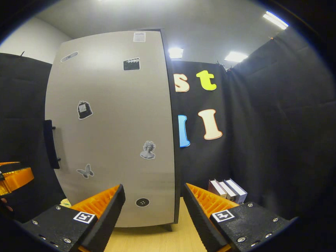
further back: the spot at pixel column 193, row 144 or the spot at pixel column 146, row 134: the spot at pixel column 193, row 144
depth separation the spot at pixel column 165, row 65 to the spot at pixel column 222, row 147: 28.4 inches
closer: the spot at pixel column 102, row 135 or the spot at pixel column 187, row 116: the spot at pixel column 102, row 135
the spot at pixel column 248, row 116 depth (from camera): 37.6 inches
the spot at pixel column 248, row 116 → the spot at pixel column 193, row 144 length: 23.0 inches
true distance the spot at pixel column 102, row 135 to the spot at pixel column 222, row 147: 40.8 inches
